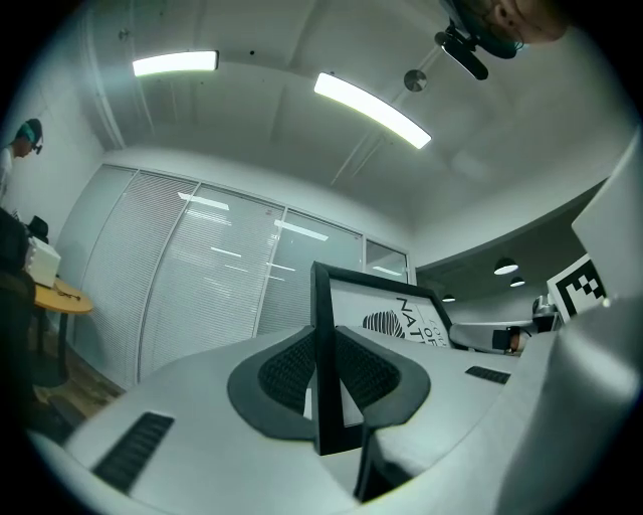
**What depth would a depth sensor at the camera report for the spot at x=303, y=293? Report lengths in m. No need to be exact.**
1.5 m

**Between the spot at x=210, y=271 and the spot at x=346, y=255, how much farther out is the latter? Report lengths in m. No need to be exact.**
0.6 m

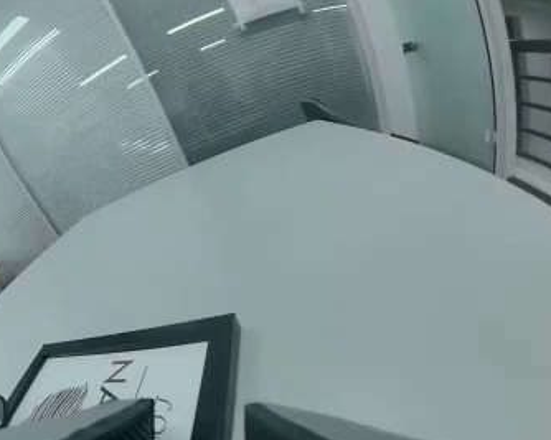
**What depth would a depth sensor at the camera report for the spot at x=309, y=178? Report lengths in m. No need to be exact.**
0.4 m

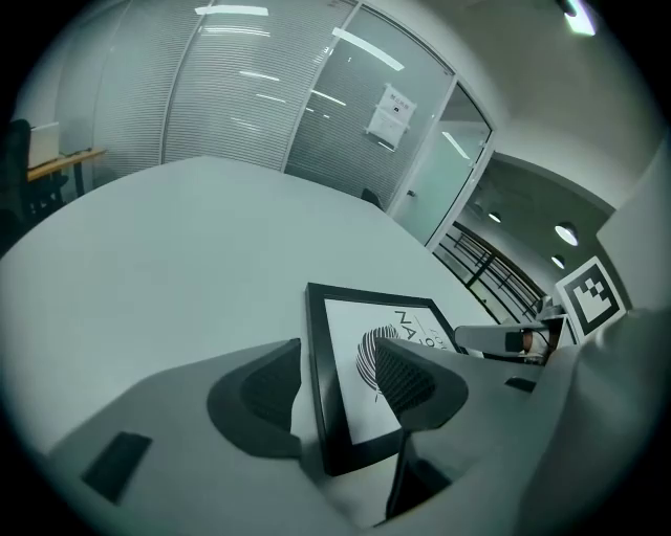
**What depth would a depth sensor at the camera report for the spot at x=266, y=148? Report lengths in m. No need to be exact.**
1.0 m

